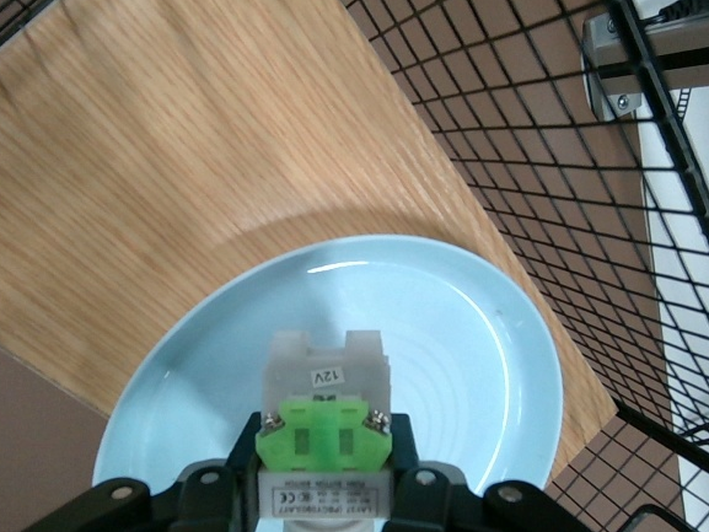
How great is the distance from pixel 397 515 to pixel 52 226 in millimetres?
128

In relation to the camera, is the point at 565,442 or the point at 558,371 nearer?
the point at 558,371

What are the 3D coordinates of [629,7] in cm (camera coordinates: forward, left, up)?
(15.1, -8.8, 8.2)

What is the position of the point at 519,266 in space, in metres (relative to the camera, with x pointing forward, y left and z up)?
(0.205, -0.071, 0.000)

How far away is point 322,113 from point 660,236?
43.0cm

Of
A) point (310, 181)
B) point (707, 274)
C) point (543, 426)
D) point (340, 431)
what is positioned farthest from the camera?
point (707, 274)

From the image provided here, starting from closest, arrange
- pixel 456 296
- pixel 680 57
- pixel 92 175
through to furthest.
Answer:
1. pixel 92 175
2. pixel 456 296
3. pixel 680 57

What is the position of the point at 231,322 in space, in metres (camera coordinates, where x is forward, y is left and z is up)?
(0.166, 0.043, -0.020)

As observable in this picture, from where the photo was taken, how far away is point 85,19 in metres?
0.14

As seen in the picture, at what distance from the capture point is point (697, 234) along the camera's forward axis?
47.4 cm

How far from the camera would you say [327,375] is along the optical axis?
131mm

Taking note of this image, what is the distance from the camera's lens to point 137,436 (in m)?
0.16

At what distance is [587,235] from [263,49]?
0.36 m

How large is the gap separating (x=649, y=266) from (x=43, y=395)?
1.705ft

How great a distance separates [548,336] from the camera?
191 millimetres

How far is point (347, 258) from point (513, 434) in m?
0.12

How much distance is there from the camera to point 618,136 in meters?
0.41

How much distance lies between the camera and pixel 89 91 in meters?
0.14

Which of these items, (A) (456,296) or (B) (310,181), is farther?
(A) (456,296)

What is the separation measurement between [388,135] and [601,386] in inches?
6.89

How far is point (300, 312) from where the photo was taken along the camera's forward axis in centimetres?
17.4

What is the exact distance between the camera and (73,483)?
1.067 ft

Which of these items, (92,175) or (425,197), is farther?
(425,197)
